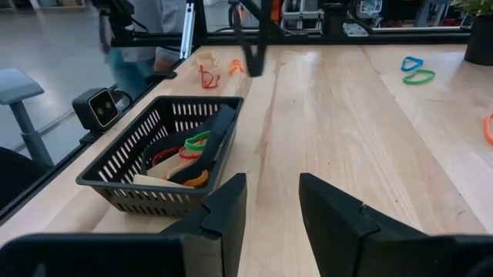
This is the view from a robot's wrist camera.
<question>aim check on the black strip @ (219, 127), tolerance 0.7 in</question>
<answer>No.</answer>
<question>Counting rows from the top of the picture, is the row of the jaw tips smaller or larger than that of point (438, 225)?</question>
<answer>Smaller.</answer>
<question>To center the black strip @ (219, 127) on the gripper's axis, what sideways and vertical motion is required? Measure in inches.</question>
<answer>Left: 1.5 in, down: 0.8 in.</answer>
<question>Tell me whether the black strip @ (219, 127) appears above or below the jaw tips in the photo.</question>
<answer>Above.</answer>
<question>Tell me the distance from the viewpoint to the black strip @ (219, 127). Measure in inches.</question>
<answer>Approximately 9.7 in.</answer>
